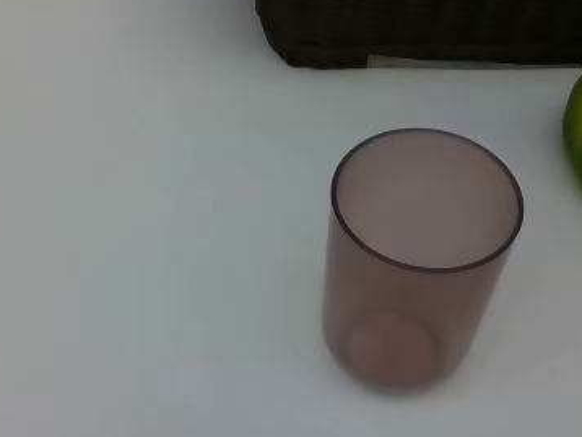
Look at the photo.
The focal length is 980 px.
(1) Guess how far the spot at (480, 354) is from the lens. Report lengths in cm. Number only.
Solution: 42.0
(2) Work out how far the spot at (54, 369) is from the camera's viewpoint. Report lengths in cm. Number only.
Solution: 40.6
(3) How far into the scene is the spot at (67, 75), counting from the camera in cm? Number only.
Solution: 52.6
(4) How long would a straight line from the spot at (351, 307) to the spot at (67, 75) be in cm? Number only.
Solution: 24.1
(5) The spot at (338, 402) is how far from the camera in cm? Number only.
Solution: 40.2
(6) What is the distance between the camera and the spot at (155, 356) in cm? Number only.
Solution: 41.3
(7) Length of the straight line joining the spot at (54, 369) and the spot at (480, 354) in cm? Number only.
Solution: 18.0
